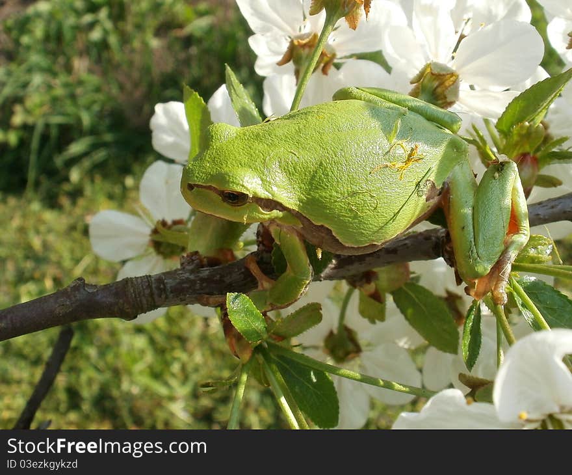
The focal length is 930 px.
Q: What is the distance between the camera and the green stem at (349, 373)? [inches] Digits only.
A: 5.5
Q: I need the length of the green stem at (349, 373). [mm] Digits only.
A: 26
